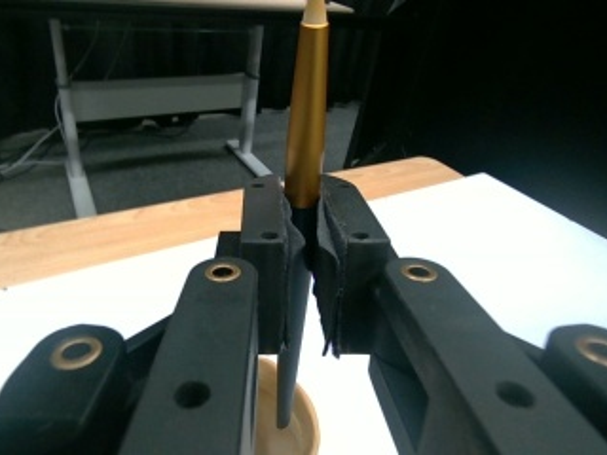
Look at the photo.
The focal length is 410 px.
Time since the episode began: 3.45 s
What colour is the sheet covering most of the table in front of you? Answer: The sheet is white.
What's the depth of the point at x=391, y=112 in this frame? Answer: Looks like 1.47 m.
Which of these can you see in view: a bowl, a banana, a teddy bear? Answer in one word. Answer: Bowl
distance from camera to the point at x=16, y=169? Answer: I'd say 1.58 m.
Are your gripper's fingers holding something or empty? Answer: My gripper's fingers are closed around a slim, tapered object.
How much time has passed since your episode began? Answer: 3.45 s have passed since the episode began.
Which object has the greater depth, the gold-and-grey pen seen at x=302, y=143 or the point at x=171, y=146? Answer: The more distant is the point at x=171, y=146.
